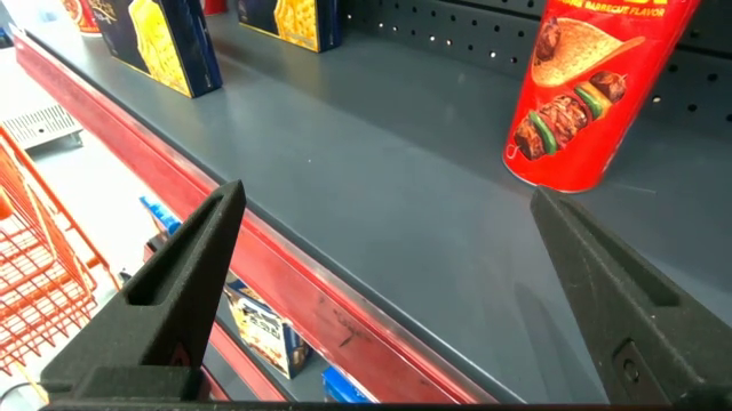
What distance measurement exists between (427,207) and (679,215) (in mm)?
163

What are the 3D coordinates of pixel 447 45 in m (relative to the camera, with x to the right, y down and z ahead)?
(0.093, -0.183, 0.426)

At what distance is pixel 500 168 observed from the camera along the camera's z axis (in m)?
0.277

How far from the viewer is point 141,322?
2.81 inches

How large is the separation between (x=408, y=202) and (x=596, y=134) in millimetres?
121

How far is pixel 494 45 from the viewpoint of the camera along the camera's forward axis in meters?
0.389

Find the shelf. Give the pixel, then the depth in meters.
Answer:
(378,195), 0.265 meters

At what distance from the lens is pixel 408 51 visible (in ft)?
1.497

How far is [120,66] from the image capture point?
43.2 centimetres

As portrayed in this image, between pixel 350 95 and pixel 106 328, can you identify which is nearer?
pixel 106 328

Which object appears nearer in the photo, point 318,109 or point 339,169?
point 339,169

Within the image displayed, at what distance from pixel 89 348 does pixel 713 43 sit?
0.409m

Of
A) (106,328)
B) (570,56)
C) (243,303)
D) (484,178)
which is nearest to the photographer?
(106,328)

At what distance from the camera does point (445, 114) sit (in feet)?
1.127

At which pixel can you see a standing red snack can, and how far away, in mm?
(583, 93), 210 mm

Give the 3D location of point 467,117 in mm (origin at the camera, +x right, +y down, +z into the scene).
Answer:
(91, -80, 338)

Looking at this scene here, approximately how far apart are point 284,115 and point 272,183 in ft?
0.334

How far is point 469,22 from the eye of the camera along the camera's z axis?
1.288 feet

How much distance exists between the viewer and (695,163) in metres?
0.279
